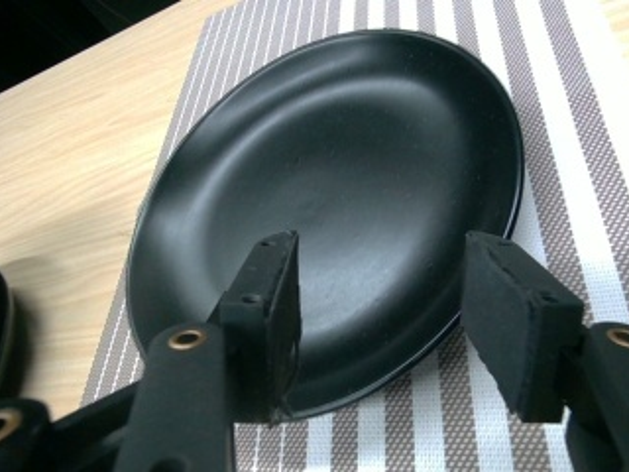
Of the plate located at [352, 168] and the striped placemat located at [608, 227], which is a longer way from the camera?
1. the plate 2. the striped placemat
1
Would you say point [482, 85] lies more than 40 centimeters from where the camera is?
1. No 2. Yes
1
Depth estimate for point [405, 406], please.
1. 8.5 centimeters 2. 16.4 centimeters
2
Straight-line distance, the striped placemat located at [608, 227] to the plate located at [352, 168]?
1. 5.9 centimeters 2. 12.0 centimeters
2
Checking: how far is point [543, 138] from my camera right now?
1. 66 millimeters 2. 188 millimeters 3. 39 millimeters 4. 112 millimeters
2
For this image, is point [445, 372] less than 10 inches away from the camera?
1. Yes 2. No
1
